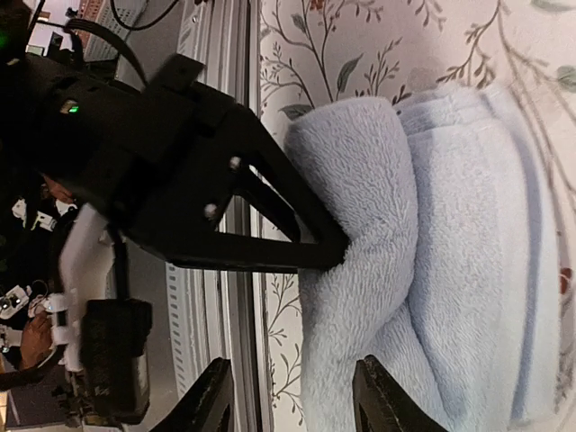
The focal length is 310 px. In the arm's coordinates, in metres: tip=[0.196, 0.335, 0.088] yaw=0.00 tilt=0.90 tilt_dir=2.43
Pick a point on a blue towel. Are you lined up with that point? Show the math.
Blue towel: pixel (468, 226)
Where the gripper would land if it went straight down: (353, 342)
Error right in the image ≈ 0.041 m
Error up in the image ≈ 0.048 m
Image right, in the arm's axes = (cos(yaw), sin(yaw)) = (cos(0.00), sin(0.00)) = (1.000, 0.000)
Image up, in the arm's axes = (-sin(yaw), cos(yaw)) = (0.000, 1.000)
Move = error right * image right + error up * image up = 0.041 * (1.000, 0.000) + 0.048 * (0.000, 1.000) = (0.041, 0.048) m
Goal = tip + move = (0.196, 0.335) + (0.041, 0.048) = (0.237, 0.383) m
Length of the move = sqrt(0.041^2 + 0.048^2) = 0.063 m
Lined up (within 0.02 m)? 0.063 >= 0.02, so no
